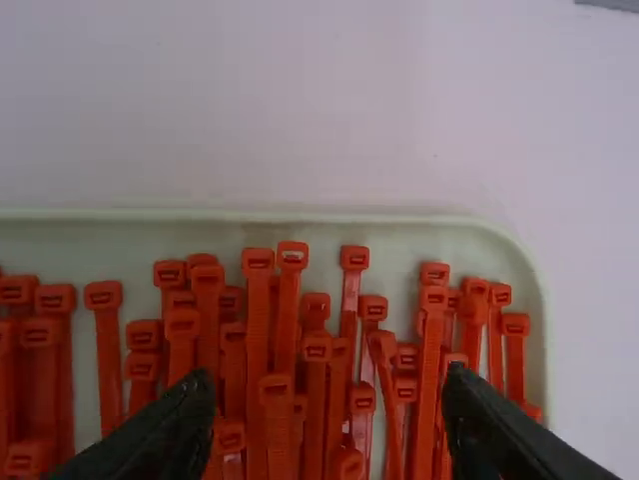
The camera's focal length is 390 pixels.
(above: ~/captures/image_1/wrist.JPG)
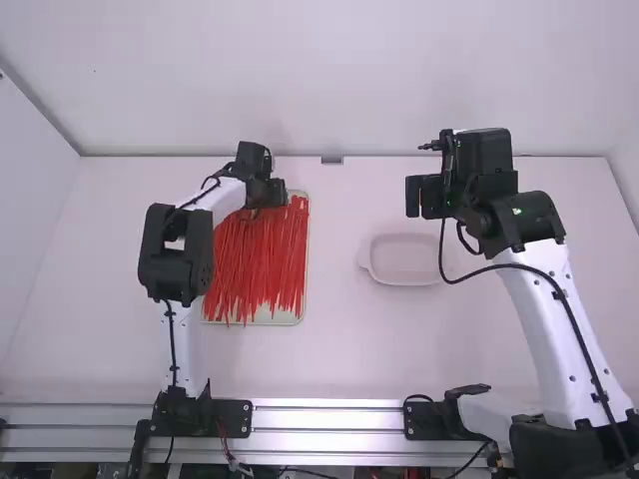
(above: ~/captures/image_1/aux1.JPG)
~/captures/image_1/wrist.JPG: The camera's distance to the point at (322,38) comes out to 6 inches.
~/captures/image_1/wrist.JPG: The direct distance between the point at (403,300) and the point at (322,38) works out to 4 inches.
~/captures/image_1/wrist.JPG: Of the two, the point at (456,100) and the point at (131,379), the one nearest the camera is the point at (131,379).
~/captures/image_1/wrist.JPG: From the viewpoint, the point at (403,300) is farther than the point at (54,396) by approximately 1 inch.
